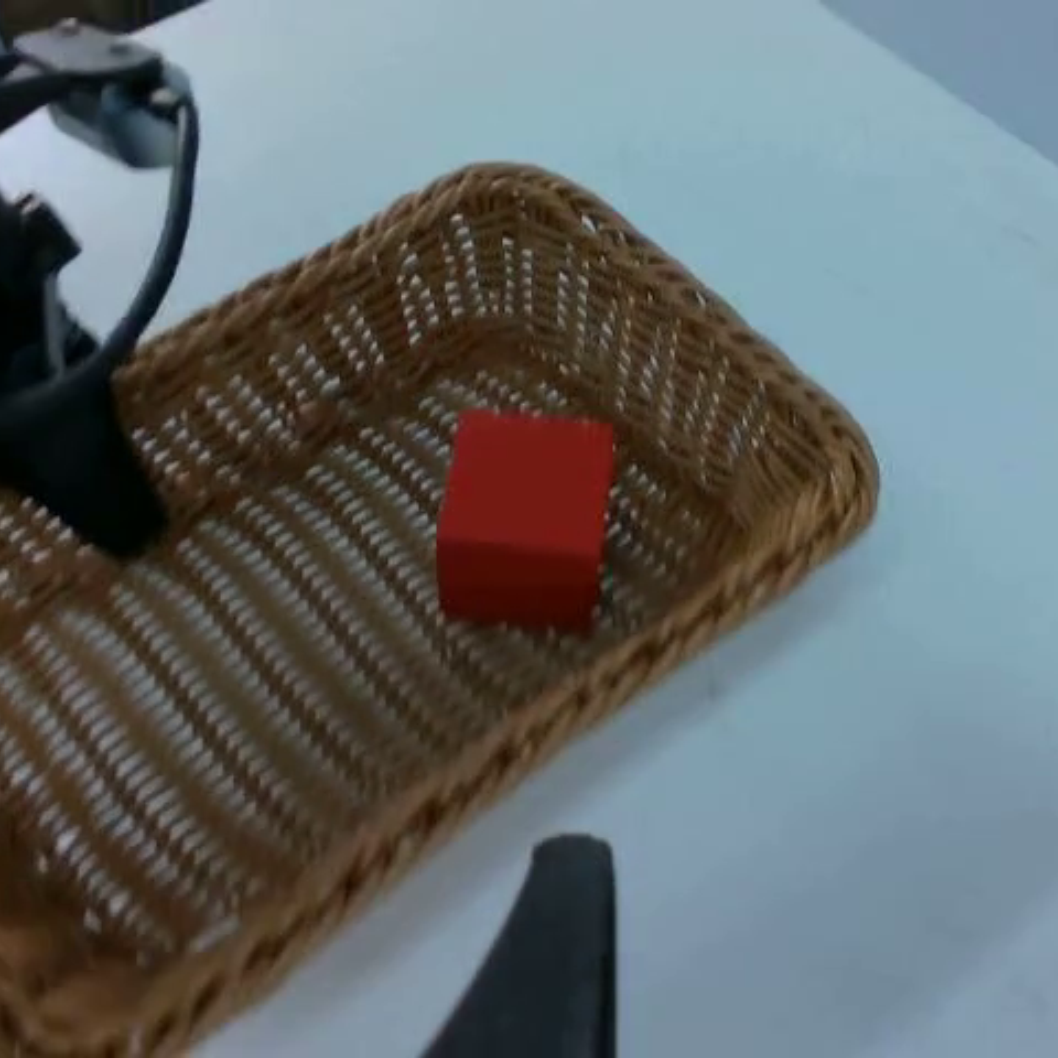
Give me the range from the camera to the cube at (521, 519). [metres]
0.497 metres.
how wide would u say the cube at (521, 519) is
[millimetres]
62 millimetres.
